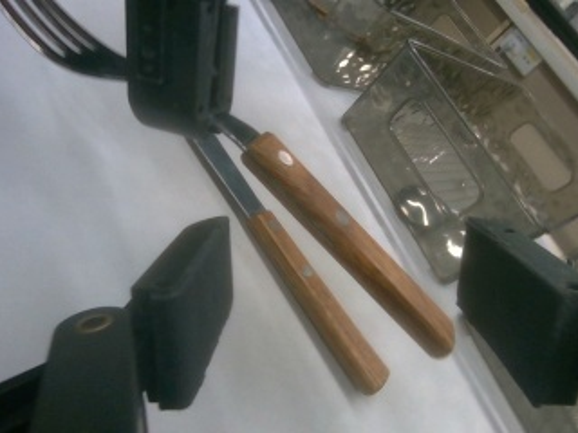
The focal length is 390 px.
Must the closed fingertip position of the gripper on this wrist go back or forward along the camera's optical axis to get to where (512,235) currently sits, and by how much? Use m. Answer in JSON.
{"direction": "back", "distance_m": 0.017}

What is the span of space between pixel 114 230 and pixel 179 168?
4.7cm

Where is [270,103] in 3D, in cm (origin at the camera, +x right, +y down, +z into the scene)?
(-1.2, -7.6, 26.6)

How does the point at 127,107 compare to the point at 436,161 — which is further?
the point at 436,161

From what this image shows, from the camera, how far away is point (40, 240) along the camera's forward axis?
5.60 inches

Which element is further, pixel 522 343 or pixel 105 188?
pixel 105 188

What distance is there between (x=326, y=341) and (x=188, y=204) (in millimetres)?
91

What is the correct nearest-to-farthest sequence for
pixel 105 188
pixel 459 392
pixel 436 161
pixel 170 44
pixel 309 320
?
pixel 170 44 → pixel 105 188 → pixel 309 320 → pixel 459 392 → pixel 436 161

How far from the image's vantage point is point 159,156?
0.19 metres

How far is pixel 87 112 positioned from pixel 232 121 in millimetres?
90

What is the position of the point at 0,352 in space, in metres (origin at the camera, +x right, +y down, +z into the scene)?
(-0.086, 0.041, 0.120)

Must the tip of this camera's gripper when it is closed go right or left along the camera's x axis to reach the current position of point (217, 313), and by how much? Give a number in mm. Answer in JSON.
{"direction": "left", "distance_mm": 30}

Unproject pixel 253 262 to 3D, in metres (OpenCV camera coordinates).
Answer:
(-0.017, 0.022, 0.189)

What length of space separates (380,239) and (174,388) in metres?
0.20

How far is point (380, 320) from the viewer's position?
0.708ft

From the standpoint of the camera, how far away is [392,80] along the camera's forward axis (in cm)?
26.7

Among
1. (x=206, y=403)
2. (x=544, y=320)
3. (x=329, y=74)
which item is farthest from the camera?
(x=329, y=74)

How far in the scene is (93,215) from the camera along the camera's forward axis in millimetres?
158

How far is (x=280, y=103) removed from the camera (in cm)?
27.3

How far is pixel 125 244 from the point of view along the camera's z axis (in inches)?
6.25

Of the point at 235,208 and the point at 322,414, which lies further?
the point at 235,208

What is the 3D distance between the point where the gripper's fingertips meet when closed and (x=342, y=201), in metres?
0.14

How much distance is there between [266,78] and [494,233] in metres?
0.22

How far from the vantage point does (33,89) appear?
0.567 ft

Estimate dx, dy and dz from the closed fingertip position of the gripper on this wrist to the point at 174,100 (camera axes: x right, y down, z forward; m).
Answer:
(-0.048, -0.042, 0.003)

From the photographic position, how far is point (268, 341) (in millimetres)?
171

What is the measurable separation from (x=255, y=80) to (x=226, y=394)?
0.20 metres
